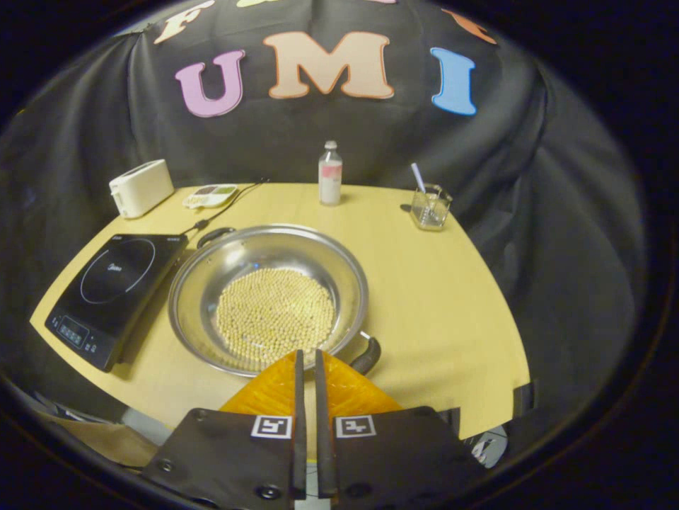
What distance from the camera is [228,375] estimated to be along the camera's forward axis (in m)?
0.229

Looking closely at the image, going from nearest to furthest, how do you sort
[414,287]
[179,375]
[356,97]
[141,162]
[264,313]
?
[179,375], [264,313], [414,287], [356,97], [141,162]

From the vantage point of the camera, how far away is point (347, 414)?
0.239ft

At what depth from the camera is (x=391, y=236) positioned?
52.4cm

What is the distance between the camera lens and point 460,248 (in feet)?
1.606

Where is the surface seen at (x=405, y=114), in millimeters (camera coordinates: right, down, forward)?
(223, -489, 561)

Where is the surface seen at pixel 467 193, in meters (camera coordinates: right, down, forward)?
(0.491, -0.264, 0.740)

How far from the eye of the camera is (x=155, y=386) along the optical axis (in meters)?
0.183

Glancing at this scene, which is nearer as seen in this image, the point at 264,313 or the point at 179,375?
the point at 179,375

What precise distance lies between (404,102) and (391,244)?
0.505m

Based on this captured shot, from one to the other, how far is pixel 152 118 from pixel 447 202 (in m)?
1.089

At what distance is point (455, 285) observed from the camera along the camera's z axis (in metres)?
0.392

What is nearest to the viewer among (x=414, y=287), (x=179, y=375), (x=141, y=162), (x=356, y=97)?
(x=179, y=375)

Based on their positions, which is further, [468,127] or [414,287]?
[468,127]

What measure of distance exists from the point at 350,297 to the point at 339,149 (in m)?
0.585

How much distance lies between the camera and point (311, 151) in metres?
0.690

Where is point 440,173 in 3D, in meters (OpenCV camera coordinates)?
(0.364, -0.320, 0.704)

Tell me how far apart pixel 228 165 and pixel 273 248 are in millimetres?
565

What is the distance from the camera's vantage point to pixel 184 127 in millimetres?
572

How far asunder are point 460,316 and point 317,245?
0.280 meters

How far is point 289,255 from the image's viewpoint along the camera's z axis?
0.407m

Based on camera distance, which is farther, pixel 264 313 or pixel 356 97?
pixel 356 97

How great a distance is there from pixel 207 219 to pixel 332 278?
40.8 centimetres
